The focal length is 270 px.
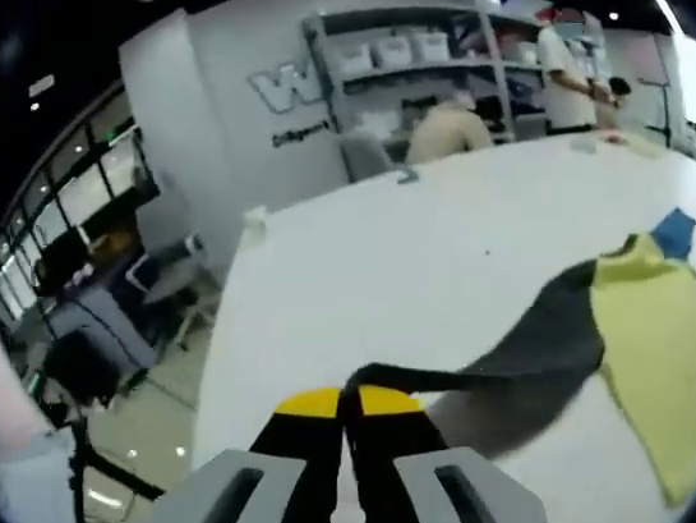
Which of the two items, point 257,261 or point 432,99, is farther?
point 432,99

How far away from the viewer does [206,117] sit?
177.6cm

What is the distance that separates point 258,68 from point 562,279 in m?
2.634

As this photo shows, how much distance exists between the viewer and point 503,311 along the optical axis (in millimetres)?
303

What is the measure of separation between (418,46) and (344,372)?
2312 millimetres

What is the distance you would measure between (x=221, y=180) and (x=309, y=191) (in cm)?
85.3

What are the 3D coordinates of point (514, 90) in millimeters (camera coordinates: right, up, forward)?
(1929, 1992, 2232)

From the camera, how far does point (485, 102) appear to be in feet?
7.209

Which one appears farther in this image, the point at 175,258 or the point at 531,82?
the point at 531,82

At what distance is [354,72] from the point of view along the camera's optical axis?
1647 mm

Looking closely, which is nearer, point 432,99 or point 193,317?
point 193,317

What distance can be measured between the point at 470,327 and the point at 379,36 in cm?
281.4

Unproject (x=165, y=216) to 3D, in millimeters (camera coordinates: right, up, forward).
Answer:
(-1332, 335, 1640)

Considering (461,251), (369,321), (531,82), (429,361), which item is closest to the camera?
(429,361)

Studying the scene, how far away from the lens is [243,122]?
2.091 metres

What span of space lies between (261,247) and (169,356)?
5.090 feet

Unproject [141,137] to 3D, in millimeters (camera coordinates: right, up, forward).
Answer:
(-1670, 1021, 1549)

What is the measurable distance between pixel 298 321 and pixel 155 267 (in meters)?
1.810

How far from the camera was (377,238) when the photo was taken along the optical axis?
1.802 feet

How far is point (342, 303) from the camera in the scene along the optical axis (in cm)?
40.7

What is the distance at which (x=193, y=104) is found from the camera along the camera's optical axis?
1690mm

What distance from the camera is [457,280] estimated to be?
37.7cm

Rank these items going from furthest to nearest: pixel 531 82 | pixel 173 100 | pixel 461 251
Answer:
pixel 531 82 > pixel 173 100 > pixel 461 251
